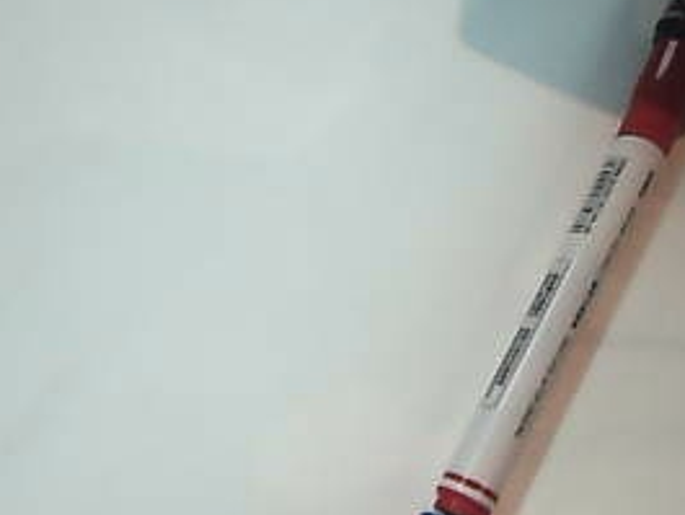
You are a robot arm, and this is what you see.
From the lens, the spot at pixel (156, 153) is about 36.4cm away.
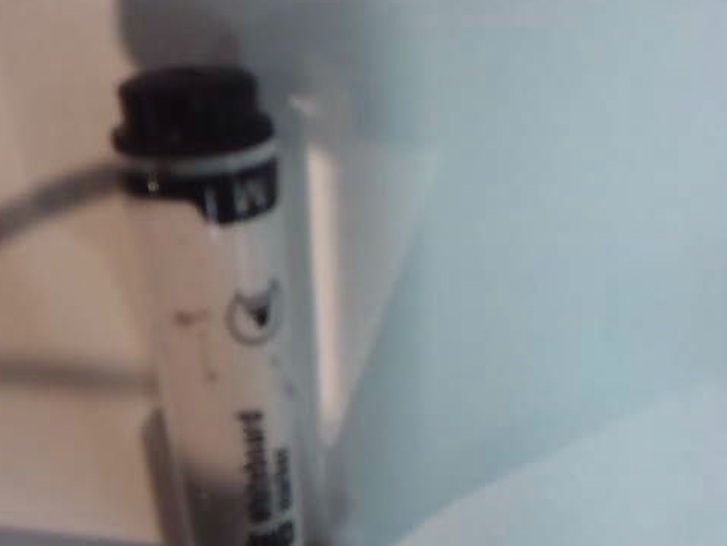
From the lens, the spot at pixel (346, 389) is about 8.9cm away.
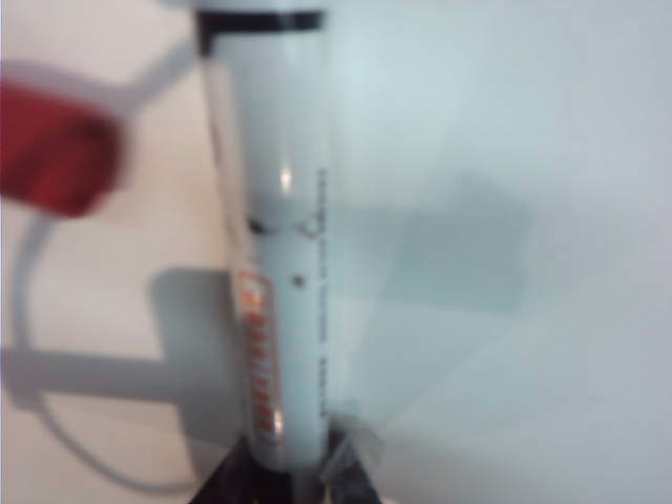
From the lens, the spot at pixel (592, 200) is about 7.0cm away.
